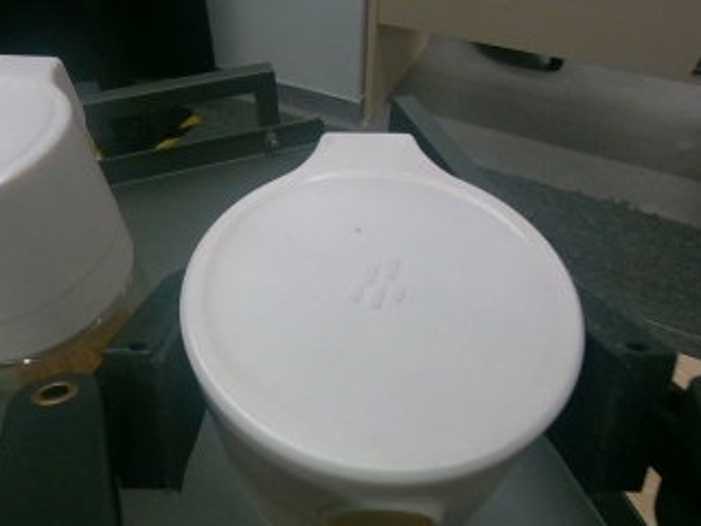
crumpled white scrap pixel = not in this picture
